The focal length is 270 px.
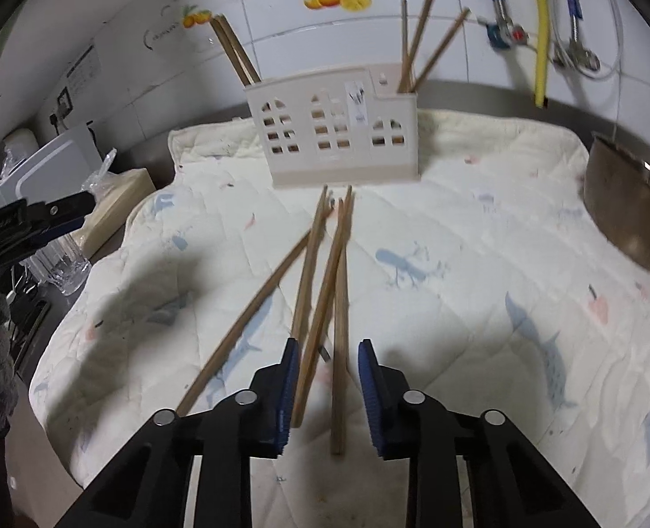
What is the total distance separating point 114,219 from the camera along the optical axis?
40.8 cm

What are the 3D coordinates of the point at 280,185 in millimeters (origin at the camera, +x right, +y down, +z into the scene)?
(-58, -103, 346)

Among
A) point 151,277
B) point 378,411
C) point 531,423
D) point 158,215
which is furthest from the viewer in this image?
point 158,215

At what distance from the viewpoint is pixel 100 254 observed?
0.367 m

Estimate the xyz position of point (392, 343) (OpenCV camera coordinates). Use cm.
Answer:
(4.1, 4.8, 15.7)

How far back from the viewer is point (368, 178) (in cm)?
31.0

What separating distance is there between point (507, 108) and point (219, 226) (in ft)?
1.446

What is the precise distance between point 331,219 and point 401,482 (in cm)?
22.9

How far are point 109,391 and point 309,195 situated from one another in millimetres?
293

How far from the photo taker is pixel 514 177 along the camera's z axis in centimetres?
28.5

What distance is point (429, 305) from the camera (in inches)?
6.78

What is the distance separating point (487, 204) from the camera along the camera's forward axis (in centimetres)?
24.8

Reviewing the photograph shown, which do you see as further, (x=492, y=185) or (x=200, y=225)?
(x=200, y=225)

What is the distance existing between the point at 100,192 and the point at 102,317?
35.5cm

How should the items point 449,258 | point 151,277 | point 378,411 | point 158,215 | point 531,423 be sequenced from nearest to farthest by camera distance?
point 378,411, point 531,423, point 449,258, point 151,277, point 158,215

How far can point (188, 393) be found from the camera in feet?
0.495

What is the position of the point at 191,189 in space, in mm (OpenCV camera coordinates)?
(-223, -126, 406)

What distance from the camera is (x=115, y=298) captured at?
0.244m

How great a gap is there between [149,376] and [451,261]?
0.253 metres

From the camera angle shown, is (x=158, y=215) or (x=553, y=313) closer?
(x=553, y=313)

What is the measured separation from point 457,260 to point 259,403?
182mm

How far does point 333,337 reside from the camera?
0.167m

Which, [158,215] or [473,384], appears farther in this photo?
[158,215]
